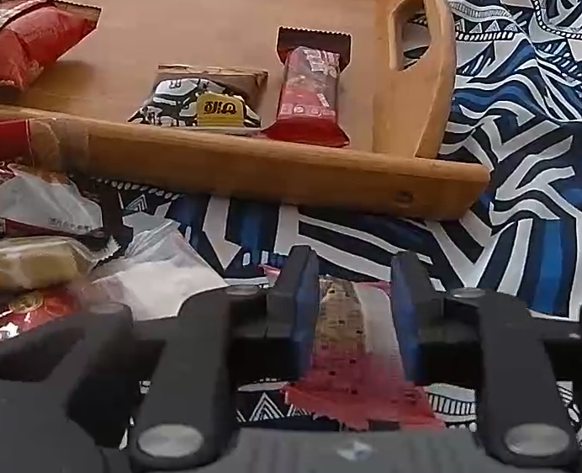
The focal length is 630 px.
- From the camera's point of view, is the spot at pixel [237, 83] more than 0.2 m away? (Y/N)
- Y
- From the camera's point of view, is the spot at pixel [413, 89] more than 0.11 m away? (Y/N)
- Y
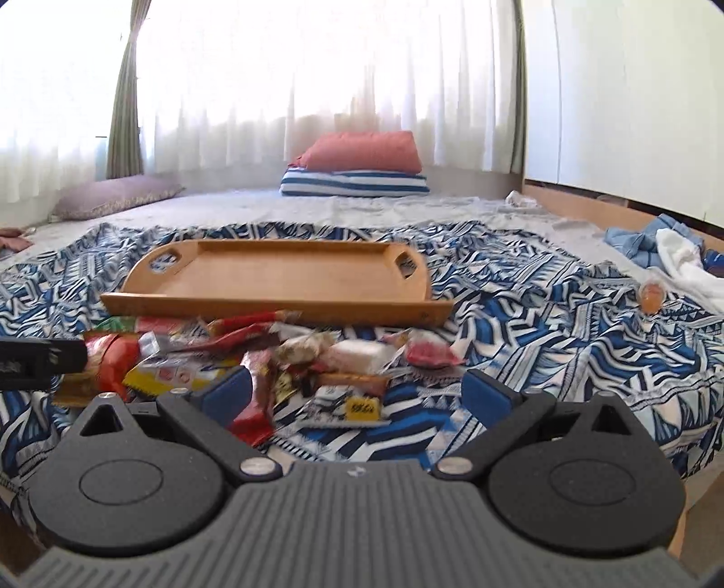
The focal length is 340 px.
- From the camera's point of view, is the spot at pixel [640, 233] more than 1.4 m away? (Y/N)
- N
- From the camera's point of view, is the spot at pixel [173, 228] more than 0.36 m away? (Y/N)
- Y
